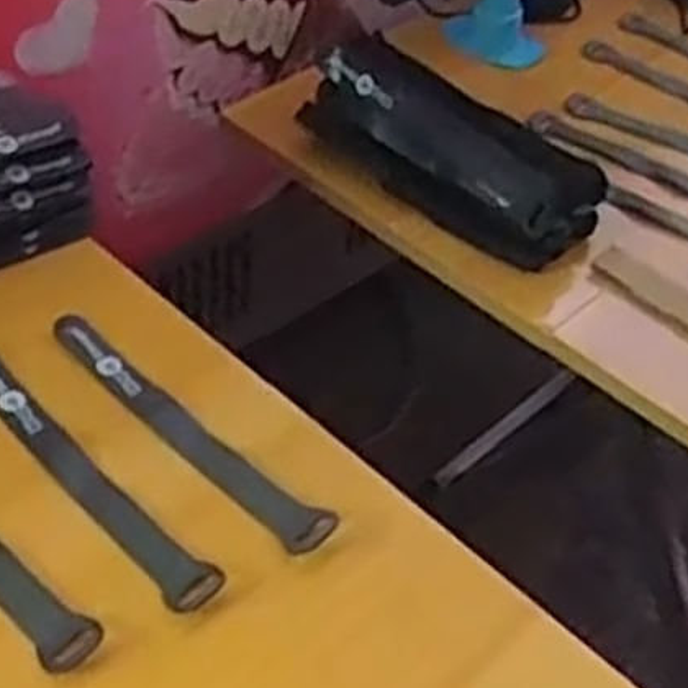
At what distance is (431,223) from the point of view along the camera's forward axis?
0.787 metres

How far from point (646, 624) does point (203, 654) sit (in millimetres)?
695

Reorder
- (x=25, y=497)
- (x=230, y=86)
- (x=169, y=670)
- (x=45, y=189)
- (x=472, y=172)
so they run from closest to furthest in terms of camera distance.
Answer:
(x=169, y=670)
(x=25, y=497)
(x=45, y=189)
(x=472, y=172)
(x=230, y=86)

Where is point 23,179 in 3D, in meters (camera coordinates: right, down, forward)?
(-0.176, -0.090, 0.656)

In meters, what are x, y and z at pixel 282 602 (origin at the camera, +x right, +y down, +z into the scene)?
(-0.027, 0.110, 0.532)

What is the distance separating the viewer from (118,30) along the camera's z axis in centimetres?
82.2

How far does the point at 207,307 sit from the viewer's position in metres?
1.233

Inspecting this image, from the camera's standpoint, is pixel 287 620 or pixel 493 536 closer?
pixel 287 620

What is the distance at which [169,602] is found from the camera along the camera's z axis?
0.530 metres

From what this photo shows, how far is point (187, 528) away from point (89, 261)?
0.194 m

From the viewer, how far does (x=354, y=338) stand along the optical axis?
1.415m

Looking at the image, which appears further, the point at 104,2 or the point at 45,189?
the point at 104,2

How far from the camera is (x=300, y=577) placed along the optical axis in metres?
0.539

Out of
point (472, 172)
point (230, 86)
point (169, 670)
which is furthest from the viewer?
point (230, 86)

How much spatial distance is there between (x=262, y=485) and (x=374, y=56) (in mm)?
334

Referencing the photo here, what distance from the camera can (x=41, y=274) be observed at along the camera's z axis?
0.675 meters

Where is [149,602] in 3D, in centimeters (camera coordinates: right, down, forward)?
(-8.3, 11.0, 52.9)

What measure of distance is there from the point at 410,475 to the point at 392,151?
0.668 m

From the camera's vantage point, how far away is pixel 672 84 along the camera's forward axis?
3.146ft

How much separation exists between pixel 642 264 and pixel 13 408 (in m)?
0.402

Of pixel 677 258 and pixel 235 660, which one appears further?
pixel 677 258

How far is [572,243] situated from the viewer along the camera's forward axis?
76.0 cm

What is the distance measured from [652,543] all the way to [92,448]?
0.611 metres
